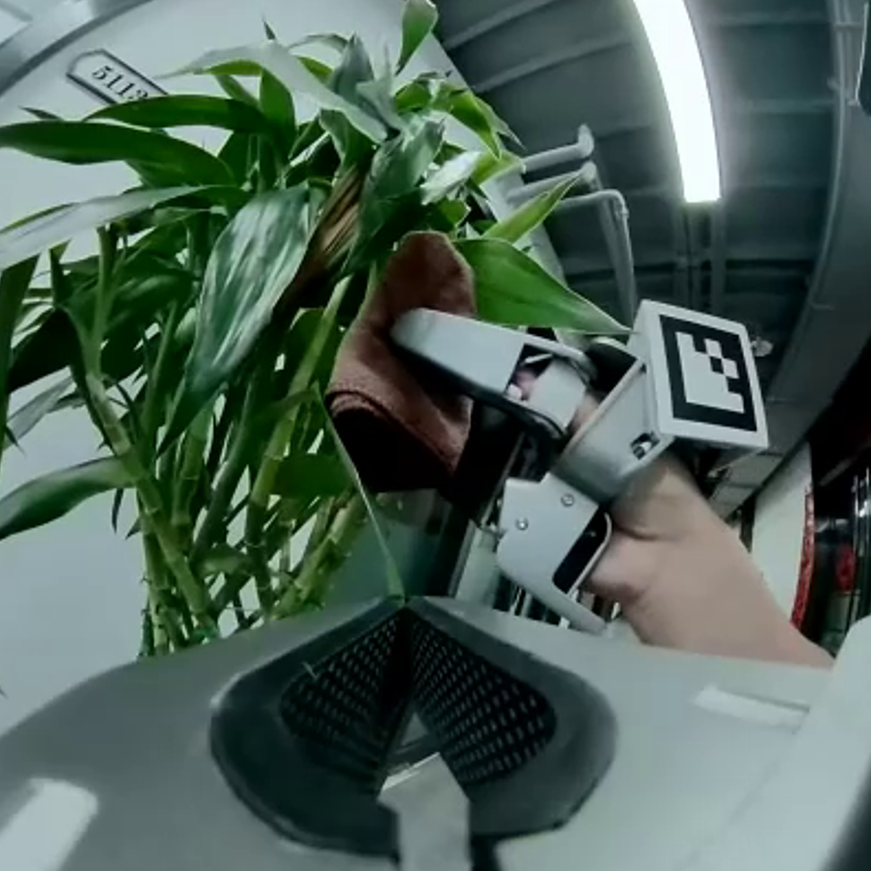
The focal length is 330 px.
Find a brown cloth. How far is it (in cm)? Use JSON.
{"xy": [401, 427], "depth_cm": 16.4}
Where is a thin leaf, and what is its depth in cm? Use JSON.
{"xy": [524, 218], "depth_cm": 26.0}
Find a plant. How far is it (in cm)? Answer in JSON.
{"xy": [201, 324], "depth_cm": 12.9}
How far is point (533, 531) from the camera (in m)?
0.133
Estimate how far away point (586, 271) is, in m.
2.124
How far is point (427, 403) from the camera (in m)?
0.170
